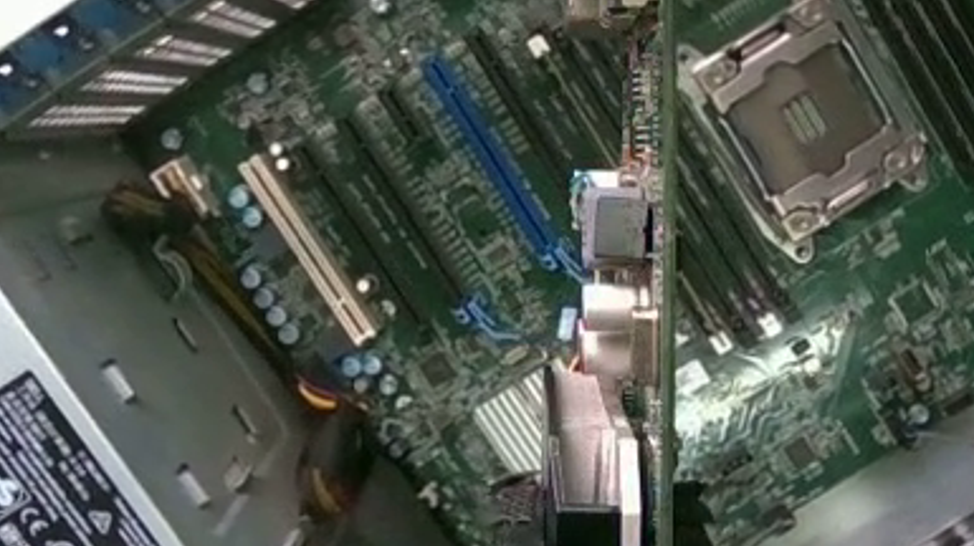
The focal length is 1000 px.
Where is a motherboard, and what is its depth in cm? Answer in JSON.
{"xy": [881, 266], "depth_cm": 41.4}
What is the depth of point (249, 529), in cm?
31.2
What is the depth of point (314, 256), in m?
0.396
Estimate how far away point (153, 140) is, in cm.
39.9
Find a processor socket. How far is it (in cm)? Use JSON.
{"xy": [803, 109], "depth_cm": 40.3}
